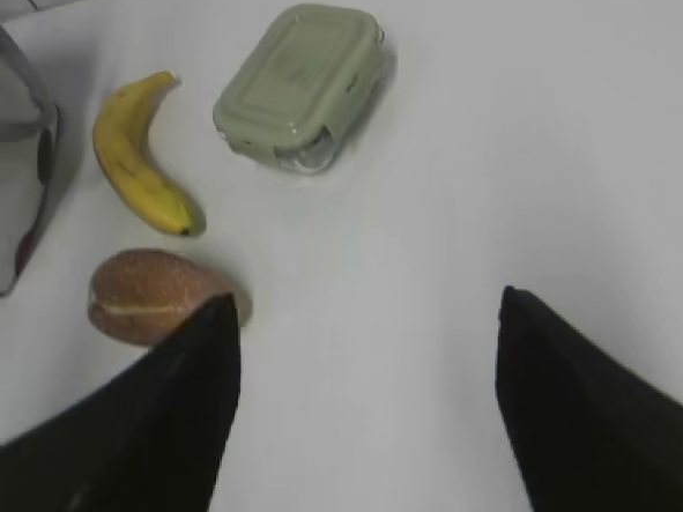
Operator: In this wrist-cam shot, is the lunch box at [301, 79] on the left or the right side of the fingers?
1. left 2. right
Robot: 1. left
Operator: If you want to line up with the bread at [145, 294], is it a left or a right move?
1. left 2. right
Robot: 1. left
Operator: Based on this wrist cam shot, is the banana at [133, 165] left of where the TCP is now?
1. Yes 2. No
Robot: 1. Yes
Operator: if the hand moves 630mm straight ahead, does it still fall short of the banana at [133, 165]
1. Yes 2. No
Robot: 2. No
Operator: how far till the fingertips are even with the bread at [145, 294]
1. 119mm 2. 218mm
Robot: 2. 218mm
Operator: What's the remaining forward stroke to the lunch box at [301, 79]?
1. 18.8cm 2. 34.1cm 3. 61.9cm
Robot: 2. 34.1cm
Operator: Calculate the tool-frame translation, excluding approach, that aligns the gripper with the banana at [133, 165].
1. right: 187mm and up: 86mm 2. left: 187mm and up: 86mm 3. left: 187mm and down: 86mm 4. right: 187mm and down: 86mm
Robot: 3. left: 187mm and down: 86mm
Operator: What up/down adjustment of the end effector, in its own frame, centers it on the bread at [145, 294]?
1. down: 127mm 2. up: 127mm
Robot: 1. down: 127mm
